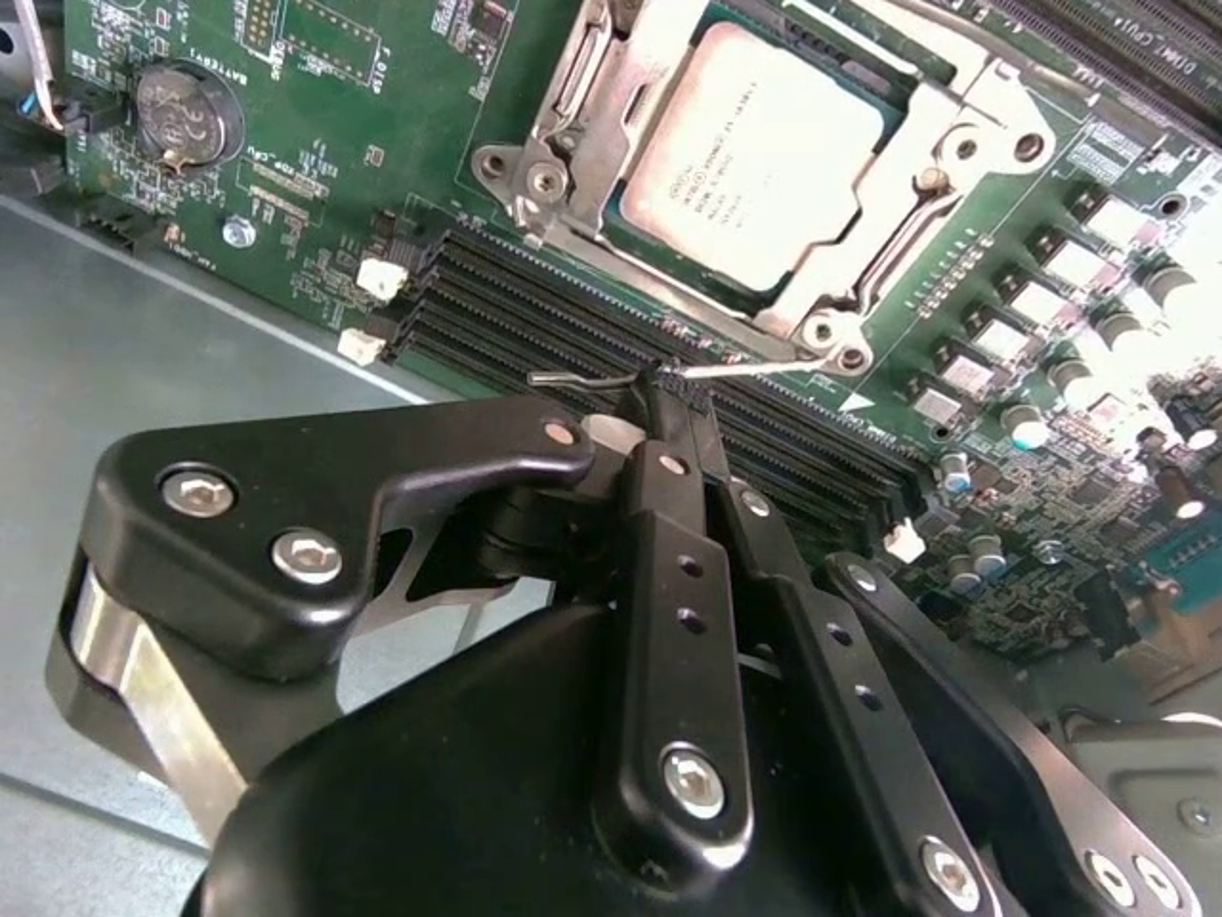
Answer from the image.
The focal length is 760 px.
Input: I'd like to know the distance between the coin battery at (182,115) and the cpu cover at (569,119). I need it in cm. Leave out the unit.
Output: 8.7
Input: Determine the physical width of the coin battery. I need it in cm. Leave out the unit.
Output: 2.4
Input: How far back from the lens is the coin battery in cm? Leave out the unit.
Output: 16.5
